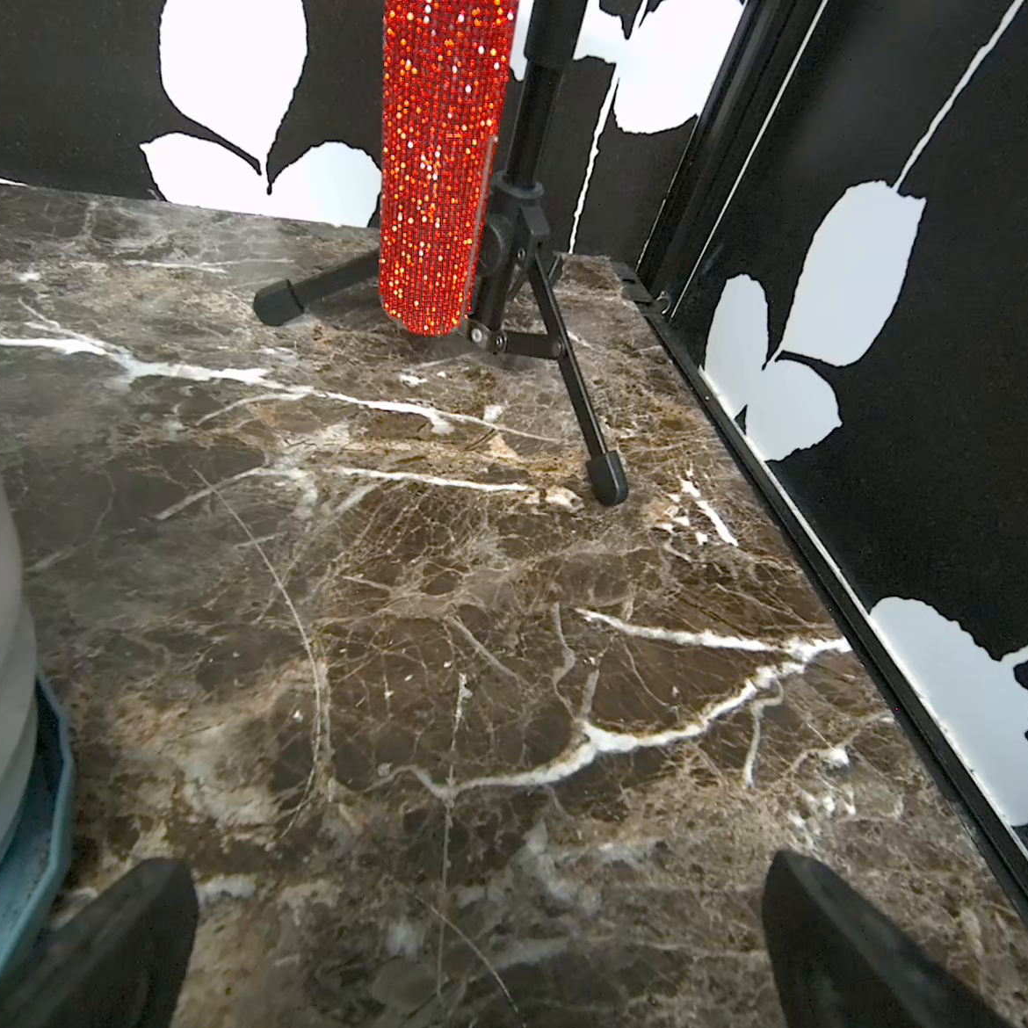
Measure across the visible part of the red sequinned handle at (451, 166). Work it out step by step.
Physical size ≈ 3.6 cm
Opposite edges: (383, 165), (490, 167)
Size in the image = √((490 − 383)² + (167 − 165)²) = 107 px
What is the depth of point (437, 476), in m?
0.252
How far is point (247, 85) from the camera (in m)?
0.334
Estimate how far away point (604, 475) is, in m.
0.261
